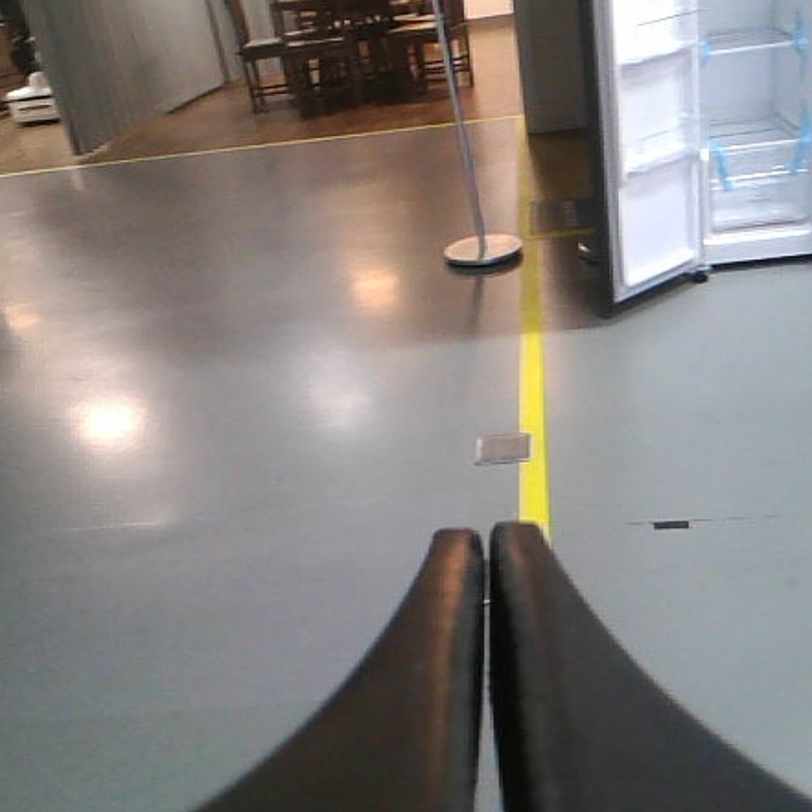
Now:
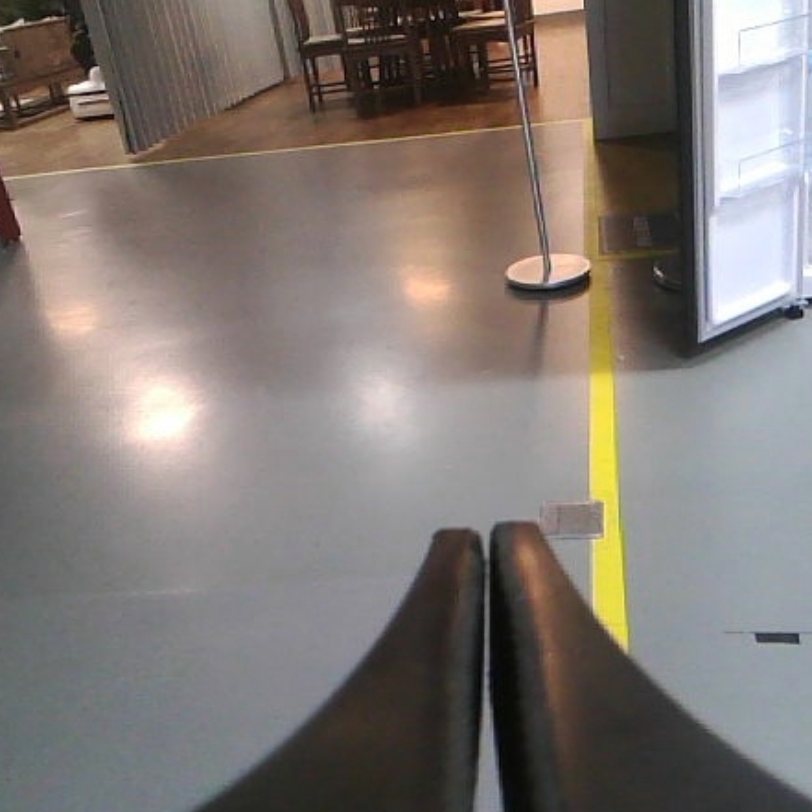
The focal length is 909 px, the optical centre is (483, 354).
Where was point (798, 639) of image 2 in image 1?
[688, 525]
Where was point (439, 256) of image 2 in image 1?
[382, 240]
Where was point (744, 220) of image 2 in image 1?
[650, 193]
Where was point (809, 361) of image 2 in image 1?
[710, 316]
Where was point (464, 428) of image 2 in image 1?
[408, 382]
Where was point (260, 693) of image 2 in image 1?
[236, 592]
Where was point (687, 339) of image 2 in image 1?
[606, 302]
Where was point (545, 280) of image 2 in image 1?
[481, 257]
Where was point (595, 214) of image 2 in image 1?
[527, 199]
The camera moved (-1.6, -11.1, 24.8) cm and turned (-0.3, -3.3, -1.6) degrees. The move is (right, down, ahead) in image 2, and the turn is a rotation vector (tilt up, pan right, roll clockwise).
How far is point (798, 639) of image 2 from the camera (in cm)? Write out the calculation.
Same point in image 1: (688, 525)
Lens distortion: small
Corrected for the turn = (688, 525) rotated by (0.3, 3.3, 1.6) degrees = (739, 529)
Disparity in y = 529 − 639 = -110 px
Pixels from centre = 529 − 354 = 175 px
Depth = (focal length × move down − pixels from centre × move ahead) ÷ disparity = (909 × (-11.1) − 175 × 24.8) ÷ (-110) = (-10089.9 − 4340) ÷ (-110) = -14429.9 ÷ (-110) = 131.2 cm
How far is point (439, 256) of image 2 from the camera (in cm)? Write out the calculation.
Same point in image 1: (382, 240)
Lens distortion: small
Corrected for the turn = (382, 240) rotated by (0.3, 3.3, 1.6) degrees = (438, 234)
Disparity in y = 234 − 256 = -22 px
Pixels from centre = 234 − 354 = -120 px
Depth = (focal length × move down − pixels from centre × move ahead) ÷ disparity = (909 × (-11.1) − (-120) × 24.8) ÷ (-22) = (-10089.9 − (-2976)) ÷ (-22) = -7113.9 ÷ (-22) = 323.4 cm
